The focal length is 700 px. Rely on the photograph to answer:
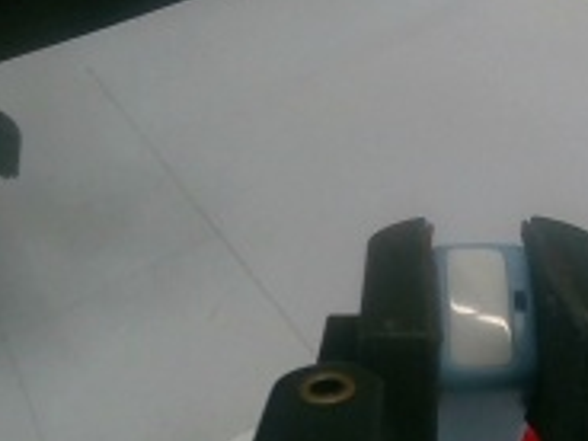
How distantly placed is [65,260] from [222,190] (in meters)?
0.074

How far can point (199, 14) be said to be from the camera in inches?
19.28

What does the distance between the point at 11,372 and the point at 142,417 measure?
2.41 inches

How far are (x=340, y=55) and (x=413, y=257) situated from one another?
0.342 meters

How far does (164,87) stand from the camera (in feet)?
1.392

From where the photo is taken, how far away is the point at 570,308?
74 mm

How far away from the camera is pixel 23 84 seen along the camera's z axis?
0.456 metres

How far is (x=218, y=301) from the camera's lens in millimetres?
284

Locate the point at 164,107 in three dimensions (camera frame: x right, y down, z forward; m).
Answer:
(-0.070, -0.063, 0.408)

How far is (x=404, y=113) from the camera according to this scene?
0.359 m

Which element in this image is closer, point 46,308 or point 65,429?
point 65,429

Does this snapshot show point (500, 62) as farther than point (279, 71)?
No

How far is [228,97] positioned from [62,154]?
0.091 meters

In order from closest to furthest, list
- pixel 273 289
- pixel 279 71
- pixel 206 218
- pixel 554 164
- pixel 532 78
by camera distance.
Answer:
pixel 273 289 → pixel 554 164 → pixel 206 218 → pixel 532 78 → pixel 279 71

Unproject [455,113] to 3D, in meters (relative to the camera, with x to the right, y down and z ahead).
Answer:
(0.083, -0.055, 0.350)

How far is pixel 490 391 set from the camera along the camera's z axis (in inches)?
3.34

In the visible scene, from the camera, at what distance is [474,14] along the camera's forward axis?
426 millimetres

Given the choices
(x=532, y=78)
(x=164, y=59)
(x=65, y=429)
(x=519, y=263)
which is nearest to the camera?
(x=519, y=263)

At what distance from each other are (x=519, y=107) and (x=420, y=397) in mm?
298

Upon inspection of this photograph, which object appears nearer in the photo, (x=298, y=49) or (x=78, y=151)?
(x=78, y=151)

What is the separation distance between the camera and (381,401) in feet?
0.224

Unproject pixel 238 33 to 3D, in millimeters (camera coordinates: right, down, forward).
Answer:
(-33, -119, 460)

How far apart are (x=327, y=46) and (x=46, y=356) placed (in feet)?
0.796
